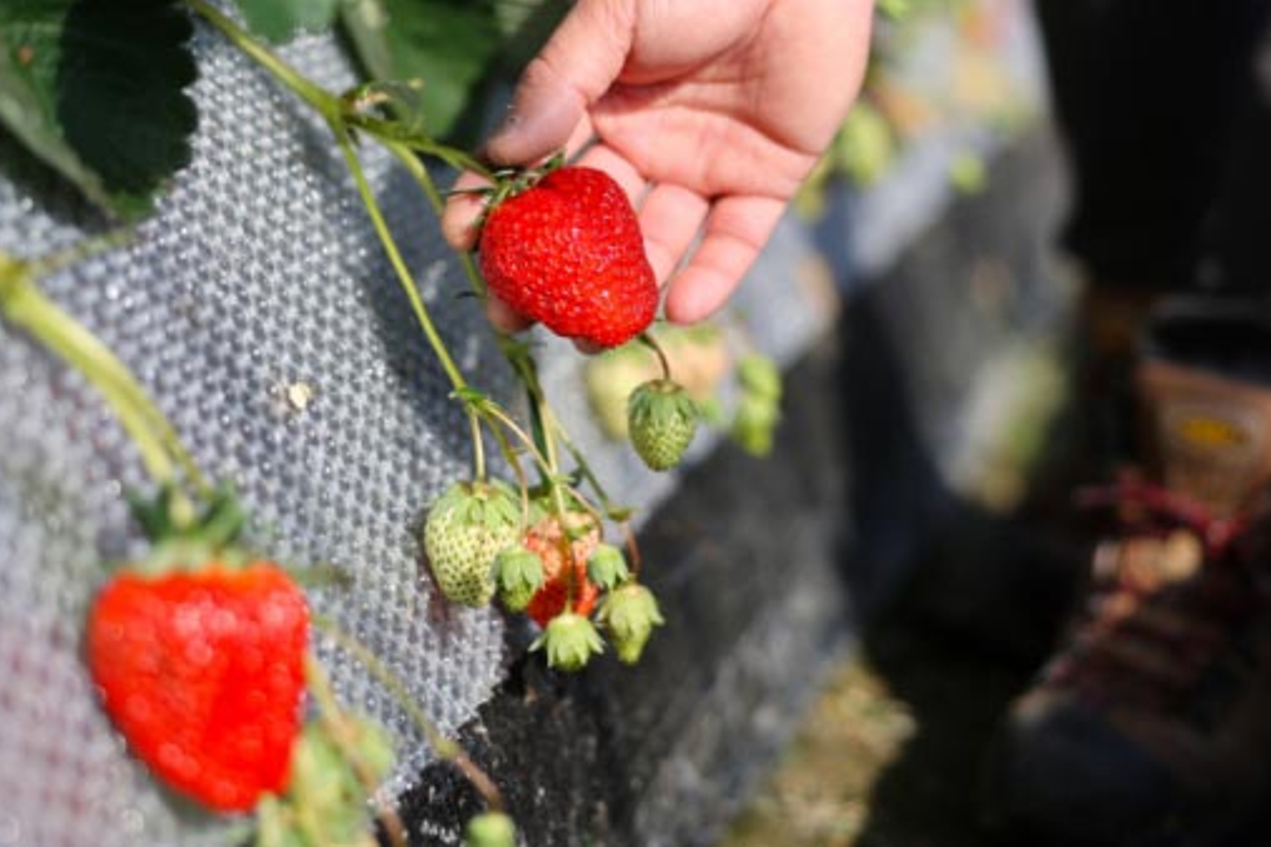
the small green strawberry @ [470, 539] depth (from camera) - 0.528 m
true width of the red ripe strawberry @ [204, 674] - 0.038 m
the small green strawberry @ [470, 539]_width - 0.018 m
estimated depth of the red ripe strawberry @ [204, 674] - 0.447 m
